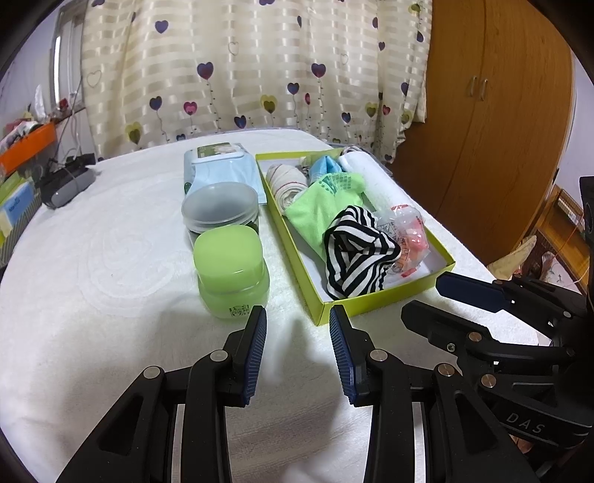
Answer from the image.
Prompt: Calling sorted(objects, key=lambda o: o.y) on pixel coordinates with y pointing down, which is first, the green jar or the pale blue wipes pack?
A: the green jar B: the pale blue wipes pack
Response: B: the pale blue wipes pack

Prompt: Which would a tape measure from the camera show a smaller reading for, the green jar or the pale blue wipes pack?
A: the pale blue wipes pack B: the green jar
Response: B: the green jar

